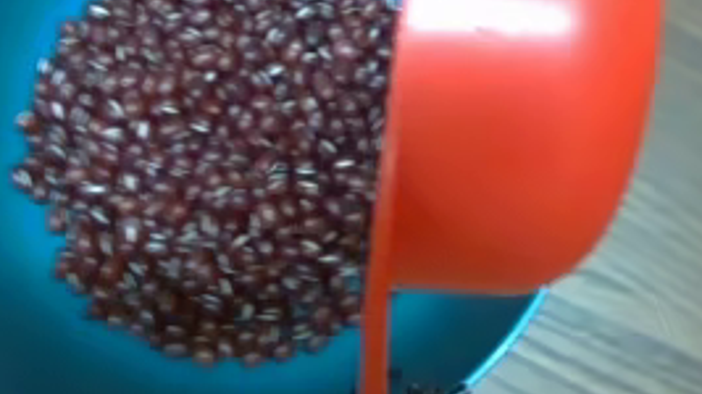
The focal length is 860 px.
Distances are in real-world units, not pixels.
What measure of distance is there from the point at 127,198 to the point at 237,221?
0.030 m

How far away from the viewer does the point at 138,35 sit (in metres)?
0.241

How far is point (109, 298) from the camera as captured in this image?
0.774ft

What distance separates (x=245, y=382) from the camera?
23.3 centimetres

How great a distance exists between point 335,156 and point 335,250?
1.03 inches

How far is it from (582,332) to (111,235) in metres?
0.156

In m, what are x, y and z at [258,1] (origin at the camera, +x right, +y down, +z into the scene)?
(-0.026, -0.056, 0.243)

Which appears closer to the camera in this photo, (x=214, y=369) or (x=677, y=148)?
(x=214, y=369)

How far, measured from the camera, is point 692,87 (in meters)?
0.302

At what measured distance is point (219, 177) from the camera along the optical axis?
23.4 centimetres

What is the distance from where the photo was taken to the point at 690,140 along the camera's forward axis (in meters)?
0.299

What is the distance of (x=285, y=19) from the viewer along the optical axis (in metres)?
0.242

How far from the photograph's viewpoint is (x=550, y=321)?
28.8cm

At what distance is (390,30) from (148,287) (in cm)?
9.9

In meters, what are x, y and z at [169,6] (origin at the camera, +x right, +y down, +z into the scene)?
(-0.052, -0.055, 0.244)

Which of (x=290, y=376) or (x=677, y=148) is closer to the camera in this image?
(x=290, y=376)

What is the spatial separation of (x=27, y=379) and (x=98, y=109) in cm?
7.6

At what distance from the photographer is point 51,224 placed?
239mm

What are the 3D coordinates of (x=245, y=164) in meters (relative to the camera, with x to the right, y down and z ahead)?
(-0.028, -0.009, 0.235)

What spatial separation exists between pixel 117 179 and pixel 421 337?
0.302 feet
